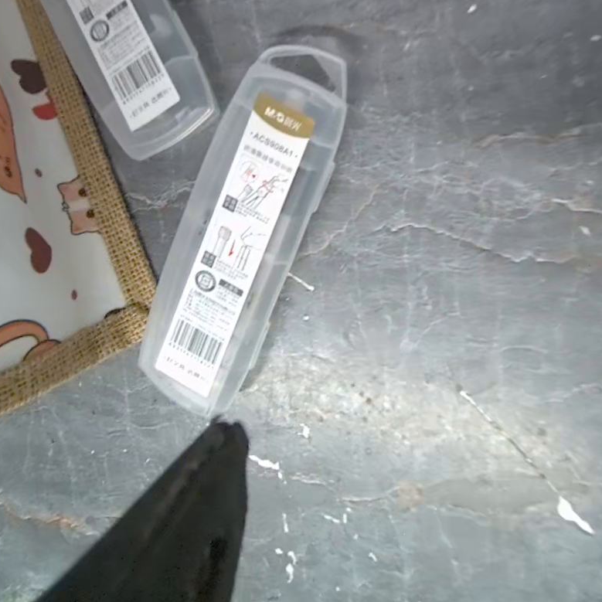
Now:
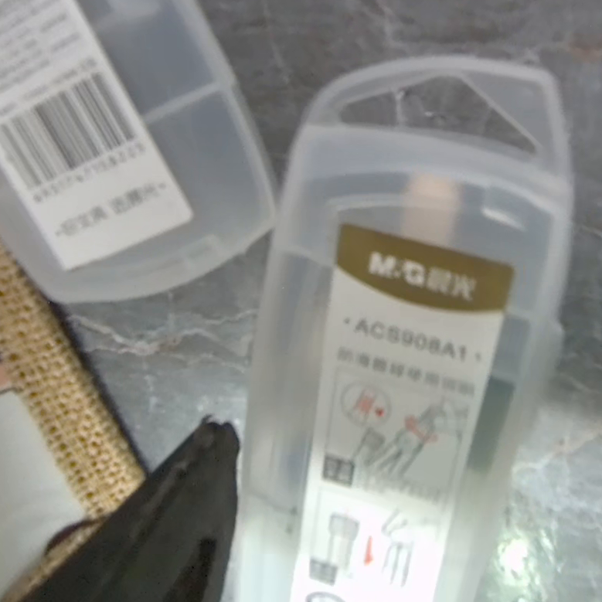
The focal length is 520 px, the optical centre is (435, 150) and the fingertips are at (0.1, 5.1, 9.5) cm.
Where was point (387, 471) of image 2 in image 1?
[250, 206]
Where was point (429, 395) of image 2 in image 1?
[274, 171]
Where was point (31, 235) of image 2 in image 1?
[120, 119]
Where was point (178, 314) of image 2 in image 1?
[177, 181]
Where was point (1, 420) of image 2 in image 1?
[91, 243]
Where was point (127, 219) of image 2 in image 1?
[156, 105]
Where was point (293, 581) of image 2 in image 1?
[193, 264]
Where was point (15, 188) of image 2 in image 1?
[116, 100]
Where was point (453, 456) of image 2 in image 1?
[278, 201]
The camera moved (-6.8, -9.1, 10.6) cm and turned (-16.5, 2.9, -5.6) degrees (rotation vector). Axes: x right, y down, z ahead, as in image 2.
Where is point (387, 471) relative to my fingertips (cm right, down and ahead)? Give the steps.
Same point in image 1: (250, 206)
Lens distortion: small
Without the rotation = (250, 206) rotated by (16.5, -2.9, 5.6) degrees = (219, 34)
Shift in y = 34 - 471 = -437 px
Pixels from centre = 34 - 150 = -116 px
Depth = (focal length * move down - pixels from centre * move ahead) / shift = (520 * (-9.1) - (-116) * 10.6) / (-437) = (-4732 - (-1229.6)) / (-437) = -3502.4 / (-437) = 8.0 cm
Right of the camera ≈ -0.7 cm
Down from the camera ≈ 4.6 cm
Offset = (right, down, depth) - fingertips = (-0.7, 4.6, 8.0) - (0.1, 5.1, 9.5) = (-0.8, -0.5, -1.5) cm
Would the fingertips close on that exact spot? maybe
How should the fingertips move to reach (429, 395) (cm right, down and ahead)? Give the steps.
Same point in image 1: (274, 171)
Lens distortion: small
Without the rotation = (274, 171) rotated by (16.5, -2.9, 5.6) degrees = (244, -1)
Shift in y = -1 - 395 = -396 px
Pixels from centre = -1 - 150 = -151 px
Depth = (focal length * move down - pixels from centre * move ahead) / shift = (520 * (-9.1) - (-151) * 10.6) / (-396) = (-4732 - (-1600.6)) / (-396) = -3131.4 / (-396) = 7.9 cm
Right of the camera ≈ -0.1 cm
Down from the camera ≈ 3.5 cm
Offset = (right, down, depth) - fingertips = (-0.1, 3.5, 7.9) - (0.1, 5.1, 9.5) = (-0.2, -1.6, -1.6) cm
Would the fingertips close on that exact spot? no
